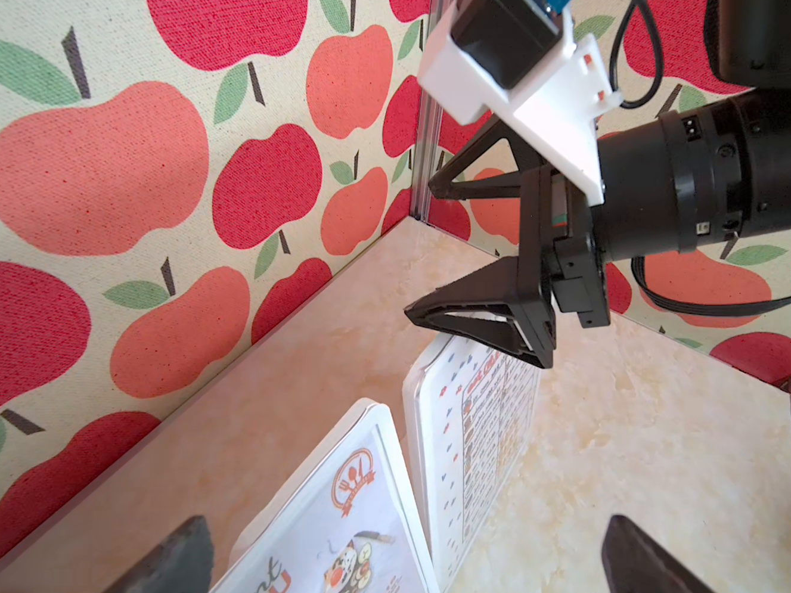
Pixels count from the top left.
Which gripper-frame move puts the fingers right at the food-photo menu at pixel (x=340, y=577)? Roughly is fine. Answer: 3 centimetres left; 12 centimetres down; 6 centimetres forward
how much do we shift the wrist sideways to center the fingers on the table menu at pixel (x=470, y=440)
Roughly is fine. Answer: 5 centimetres right
How far past the fingertips, in the pointing direction, is the table menu at pixel (x=470, y=440)? Roughly is fine. Answer: 17 centimetres
